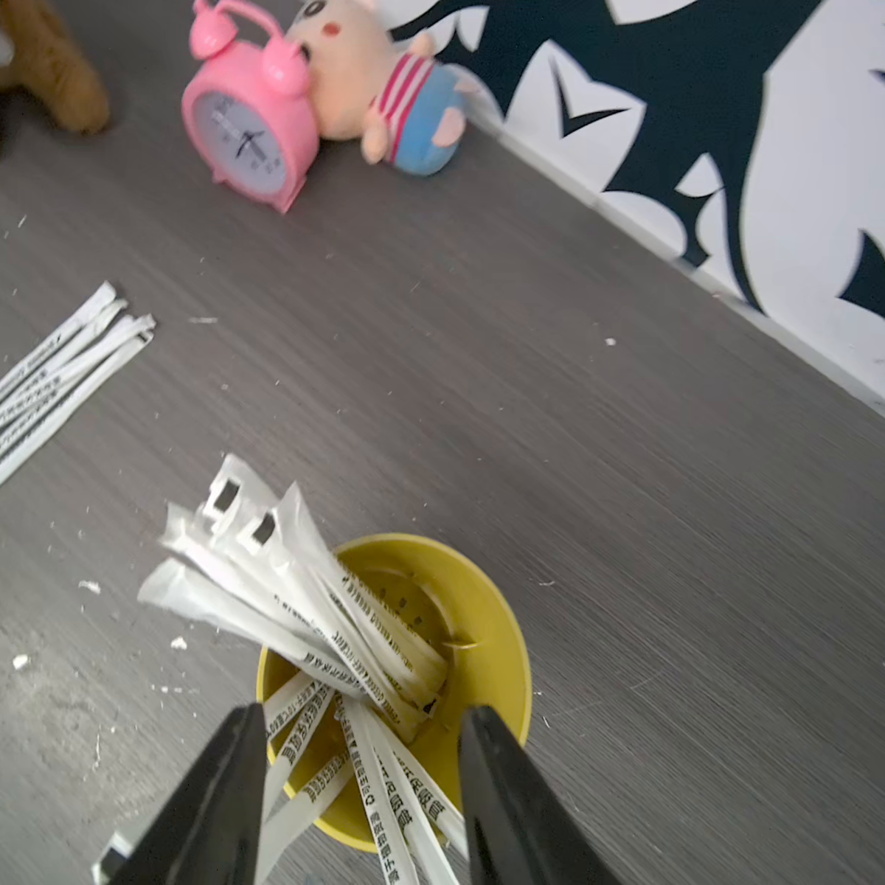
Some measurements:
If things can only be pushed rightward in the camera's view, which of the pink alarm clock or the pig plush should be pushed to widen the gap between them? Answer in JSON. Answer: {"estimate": "the pig plush"}
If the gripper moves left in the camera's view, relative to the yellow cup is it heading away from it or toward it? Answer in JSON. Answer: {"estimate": "away from it"}
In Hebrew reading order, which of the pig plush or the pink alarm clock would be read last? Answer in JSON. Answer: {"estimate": "the pink alarm clock"}
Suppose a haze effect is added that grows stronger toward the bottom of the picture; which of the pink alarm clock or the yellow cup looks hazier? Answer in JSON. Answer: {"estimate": "the yellow cup"}
